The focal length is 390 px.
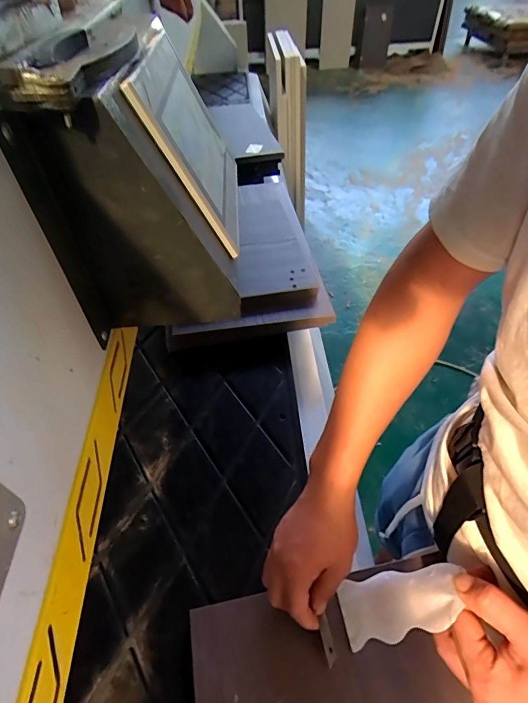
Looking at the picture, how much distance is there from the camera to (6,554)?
0.187 metres

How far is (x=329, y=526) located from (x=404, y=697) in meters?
0.177

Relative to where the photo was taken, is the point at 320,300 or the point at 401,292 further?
the point at 320,300

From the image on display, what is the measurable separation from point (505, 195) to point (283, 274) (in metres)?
0.505

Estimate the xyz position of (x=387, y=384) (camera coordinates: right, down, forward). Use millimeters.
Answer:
(126, 33, 395)

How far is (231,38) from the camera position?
215.8 centimetres

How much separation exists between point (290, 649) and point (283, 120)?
5.969 ft

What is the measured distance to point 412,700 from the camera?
37.3 cm

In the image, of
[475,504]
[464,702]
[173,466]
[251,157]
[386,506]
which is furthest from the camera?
[251,157]

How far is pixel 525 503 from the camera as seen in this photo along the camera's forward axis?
27.9 centimetres

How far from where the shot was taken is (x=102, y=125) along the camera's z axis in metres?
0.226

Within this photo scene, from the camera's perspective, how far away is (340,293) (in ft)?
7.134

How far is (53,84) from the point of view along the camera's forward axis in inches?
7.67

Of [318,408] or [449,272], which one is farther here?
[318,408]

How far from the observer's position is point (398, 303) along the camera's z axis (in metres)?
0.377

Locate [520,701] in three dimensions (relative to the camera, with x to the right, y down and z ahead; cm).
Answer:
(17.3, 23.6, 26.2)

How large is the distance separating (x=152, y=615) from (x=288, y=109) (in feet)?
5.906

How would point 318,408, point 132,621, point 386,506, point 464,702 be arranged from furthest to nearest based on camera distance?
point 318,408
point 386,506
point 132,621
point 464,702

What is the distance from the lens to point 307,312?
723mm

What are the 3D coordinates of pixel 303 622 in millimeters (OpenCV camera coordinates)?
(40, 275, 394)

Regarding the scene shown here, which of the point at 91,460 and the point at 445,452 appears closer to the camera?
the point at 91,460

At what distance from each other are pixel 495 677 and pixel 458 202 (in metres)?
0.358

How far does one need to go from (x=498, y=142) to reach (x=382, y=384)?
22.5cm
